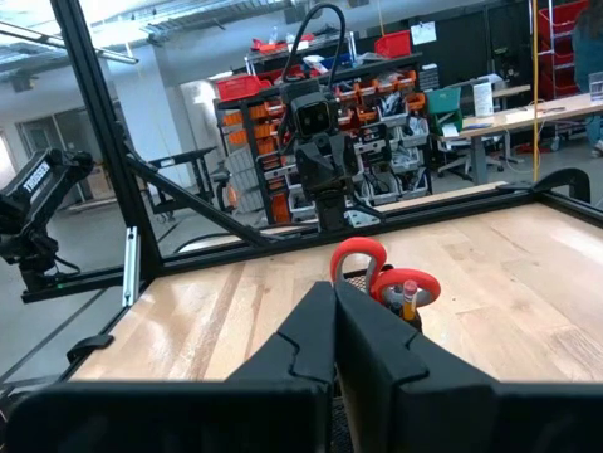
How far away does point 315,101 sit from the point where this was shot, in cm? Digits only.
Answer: 56.0
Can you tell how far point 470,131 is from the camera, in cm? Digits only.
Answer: 219.7
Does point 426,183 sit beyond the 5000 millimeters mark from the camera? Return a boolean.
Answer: False
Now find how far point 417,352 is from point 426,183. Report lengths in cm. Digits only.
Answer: 230.5
